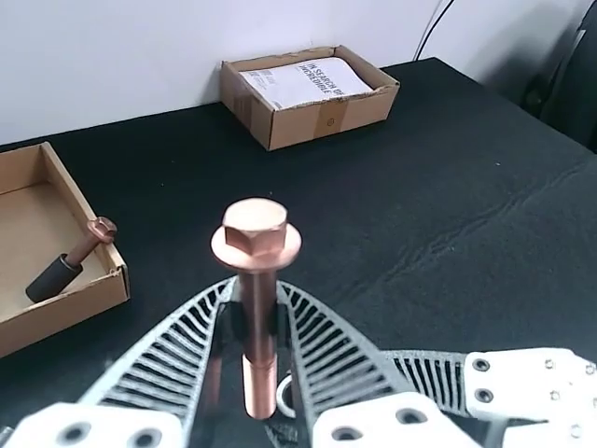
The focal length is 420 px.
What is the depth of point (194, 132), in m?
0.46
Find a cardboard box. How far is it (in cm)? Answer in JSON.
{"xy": [283, 128], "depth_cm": 44.0}
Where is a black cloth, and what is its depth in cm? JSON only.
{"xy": [444, 217], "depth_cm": 42.8}
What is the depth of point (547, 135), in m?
0.59
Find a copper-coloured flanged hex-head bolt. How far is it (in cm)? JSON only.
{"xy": [256, 242], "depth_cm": 9.6}
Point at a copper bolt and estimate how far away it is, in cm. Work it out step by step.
Position in the image: (100, 232)
Opposite edges: (79, 264), (107, 219)
Apparent size = sqrt((107 - 79)^2 + (264 - 219)^2) = 53 px
Physical size: about 3.7 cm
Distance = focal length * physical size / apparent size = 420 * 3.7 / 53 = 29.3 cm
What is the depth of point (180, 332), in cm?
9.7
